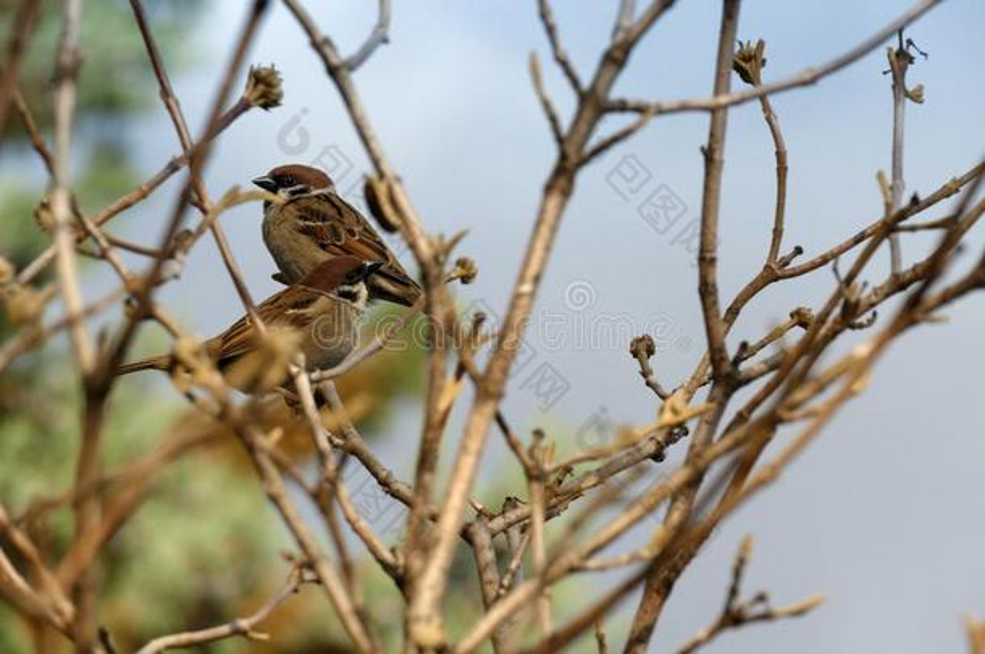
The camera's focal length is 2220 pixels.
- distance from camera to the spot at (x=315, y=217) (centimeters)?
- 111.2cm
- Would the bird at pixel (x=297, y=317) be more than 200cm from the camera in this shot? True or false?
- False
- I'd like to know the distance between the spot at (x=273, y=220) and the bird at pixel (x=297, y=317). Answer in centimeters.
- 13.3cm
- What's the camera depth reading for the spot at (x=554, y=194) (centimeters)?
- 57.2cm
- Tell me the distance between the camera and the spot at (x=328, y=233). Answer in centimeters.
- 110.8cm
